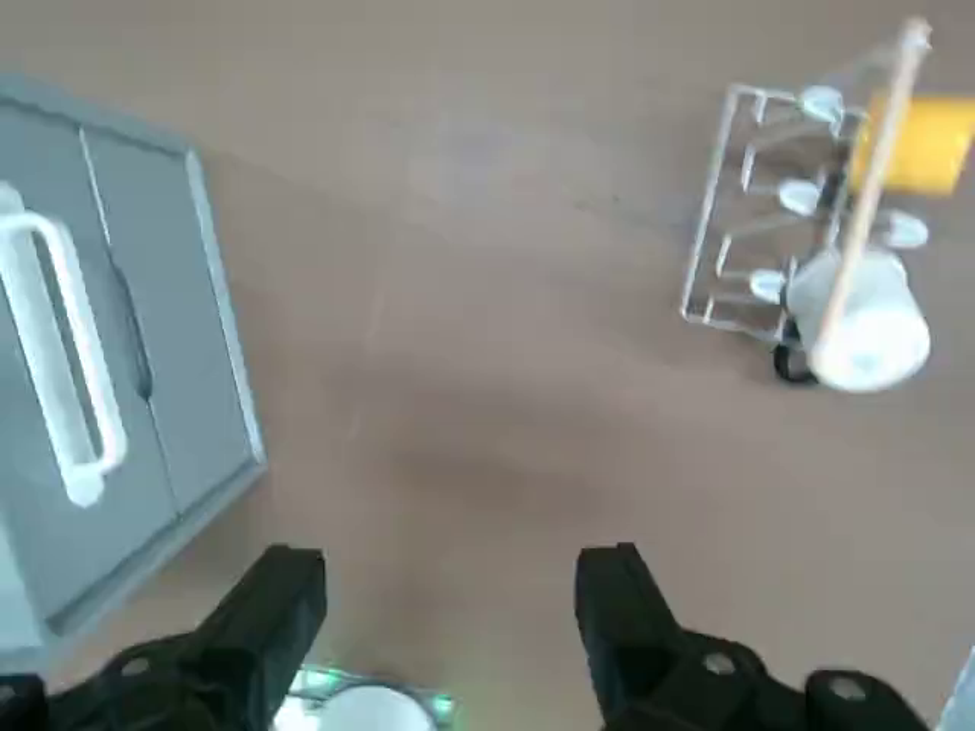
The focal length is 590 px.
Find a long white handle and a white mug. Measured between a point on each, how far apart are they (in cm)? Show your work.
Long white handle: at (83, 475), depth ≈ 38.4 cm
White mug: at (878, 343), depth ≈ 46.3 cm
Gap across the image ≈ 58.2 cm
Depth gap = 46.3 − 38.4 = 7.9 cm
Distance = √(gap across the image² + depth gap²) = √(58.2² + 7.9²) = 58.7 cm
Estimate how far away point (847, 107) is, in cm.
56.6
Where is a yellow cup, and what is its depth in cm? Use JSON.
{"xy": [936, 133], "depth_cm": 43.2}
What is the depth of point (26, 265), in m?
0.36
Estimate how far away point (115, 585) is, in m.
0.41
